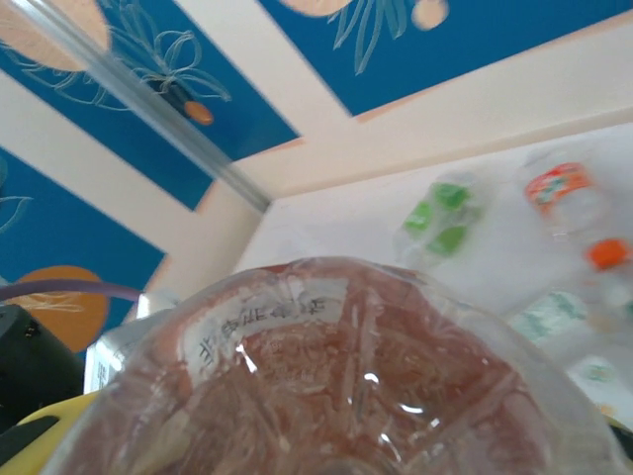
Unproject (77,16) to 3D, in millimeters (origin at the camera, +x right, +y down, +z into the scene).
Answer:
(-417, -390, 678)

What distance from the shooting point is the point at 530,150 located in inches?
19.82

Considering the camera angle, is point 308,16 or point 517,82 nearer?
point 517,82

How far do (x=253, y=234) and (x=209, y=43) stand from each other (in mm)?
468

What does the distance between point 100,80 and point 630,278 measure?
2.839ft

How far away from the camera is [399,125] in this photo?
1.925 feet

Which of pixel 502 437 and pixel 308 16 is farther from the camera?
pixel 308 16

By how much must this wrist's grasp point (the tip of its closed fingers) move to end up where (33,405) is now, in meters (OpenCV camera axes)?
(-0.156, 0.058, 0.117)

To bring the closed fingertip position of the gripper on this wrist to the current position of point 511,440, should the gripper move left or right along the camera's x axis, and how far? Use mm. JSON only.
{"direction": "right", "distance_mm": 29}

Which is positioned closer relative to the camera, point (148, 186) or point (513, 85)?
point (513, 85)

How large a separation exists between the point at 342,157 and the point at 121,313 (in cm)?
51.7

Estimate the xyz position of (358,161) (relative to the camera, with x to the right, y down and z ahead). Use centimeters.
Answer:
(7.9, -13.6, 70.1)

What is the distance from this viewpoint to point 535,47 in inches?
16.35

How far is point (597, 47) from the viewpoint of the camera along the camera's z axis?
0.391 meters

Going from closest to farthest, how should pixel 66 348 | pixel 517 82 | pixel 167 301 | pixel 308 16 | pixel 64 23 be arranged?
pixel 167 301
pixel 66 348
pixel 517 82
pixel 308 16
pixel 64 23

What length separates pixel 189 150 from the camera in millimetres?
856

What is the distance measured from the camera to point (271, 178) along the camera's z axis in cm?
87.7

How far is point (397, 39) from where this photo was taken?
0.470 m

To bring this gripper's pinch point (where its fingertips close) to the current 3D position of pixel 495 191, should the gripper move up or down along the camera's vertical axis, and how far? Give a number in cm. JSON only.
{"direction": "up", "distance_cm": 9.3}

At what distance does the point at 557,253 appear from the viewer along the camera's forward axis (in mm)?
400

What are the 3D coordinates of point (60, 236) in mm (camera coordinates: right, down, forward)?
(-453, -3, 689)

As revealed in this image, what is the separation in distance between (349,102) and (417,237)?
0.818 ft

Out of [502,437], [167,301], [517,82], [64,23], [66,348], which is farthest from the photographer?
[64,23]

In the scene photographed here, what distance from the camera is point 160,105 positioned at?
794 millimetres

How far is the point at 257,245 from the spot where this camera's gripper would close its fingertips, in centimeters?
76.9

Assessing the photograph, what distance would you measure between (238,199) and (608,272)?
766mm

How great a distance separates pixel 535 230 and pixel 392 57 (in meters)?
0.274
